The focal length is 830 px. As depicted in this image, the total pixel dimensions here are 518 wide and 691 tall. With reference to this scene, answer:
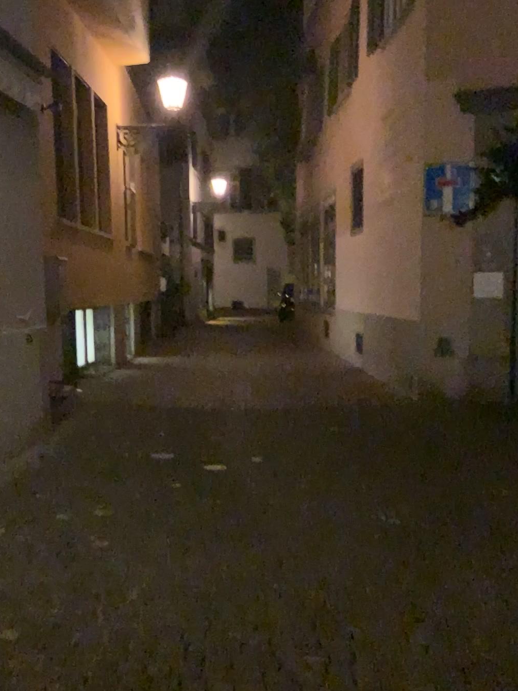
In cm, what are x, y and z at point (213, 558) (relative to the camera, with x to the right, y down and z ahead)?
(-23, 109, 417)

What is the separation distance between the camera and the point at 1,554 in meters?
4.07

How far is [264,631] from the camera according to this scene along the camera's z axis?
335 centimetres

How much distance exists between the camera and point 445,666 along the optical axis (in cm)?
314

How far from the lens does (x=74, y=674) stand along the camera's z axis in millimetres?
2896

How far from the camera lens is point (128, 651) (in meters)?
3.10

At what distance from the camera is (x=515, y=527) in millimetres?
4838

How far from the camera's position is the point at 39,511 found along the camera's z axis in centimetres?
480

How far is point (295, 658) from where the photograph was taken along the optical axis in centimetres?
312

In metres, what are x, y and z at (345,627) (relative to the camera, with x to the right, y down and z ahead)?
(0.36, 1.18, 3.42)

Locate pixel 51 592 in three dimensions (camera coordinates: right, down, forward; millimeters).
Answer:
(-926, 1106, 3611)

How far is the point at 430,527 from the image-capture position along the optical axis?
4.82 metres

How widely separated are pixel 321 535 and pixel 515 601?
1.17 meters
